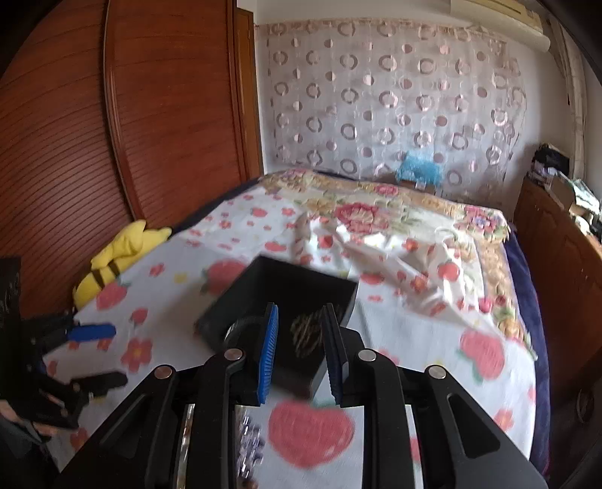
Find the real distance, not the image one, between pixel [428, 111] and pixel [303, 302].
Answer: 74in
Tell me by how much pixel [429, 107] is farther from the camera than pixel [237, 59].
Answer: 17in
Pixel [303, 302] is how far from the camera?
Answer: 11in
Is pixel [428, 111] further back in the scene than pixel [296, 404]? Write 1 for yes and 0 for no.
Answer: 1
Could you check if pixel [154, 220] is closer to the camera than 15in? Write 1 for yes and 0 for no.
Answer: 0
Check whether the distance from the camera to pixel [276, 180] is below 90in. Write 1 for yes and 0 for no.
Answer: 1
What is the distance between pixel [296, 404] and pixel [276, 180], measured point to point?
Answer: 48in
